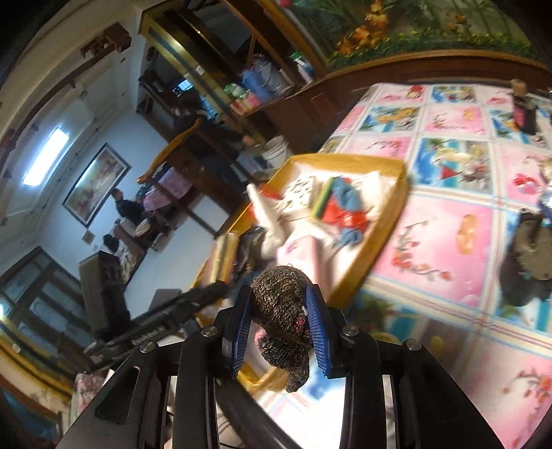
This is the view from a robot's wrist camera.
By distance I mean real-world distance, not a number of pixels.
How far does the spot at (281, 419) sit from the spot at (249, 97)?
As the crow flies, the spot at (249, 97) to the spot at (281, 419) is 201.6 cm.

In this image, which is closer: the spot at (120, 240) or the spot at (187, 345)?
Out of the spot at (120, 240) and the spot at (187, 345), closest to the camera is the spot at (187, 345).

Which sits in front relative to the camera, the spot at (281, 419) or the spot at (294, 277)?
Comparing how far the spot at (281, 419) and the spot at (294, 277) are from the camera, the nearer is the spot at (294, 277).

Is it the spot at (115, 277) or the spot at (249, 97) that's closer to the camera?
Of the spot at (115, 277) and the spot at (249, 97), the lower depth value goes to the spot at (115, 277).

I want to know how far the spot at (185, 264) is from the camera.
By my estimate, the spot at (185, 264) is 232.8 cm from the camera.

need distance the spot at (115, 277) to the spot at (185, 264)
A straight line from the spot at (115, 277) to the spot at (185, 264) would be 235.4 cm long.

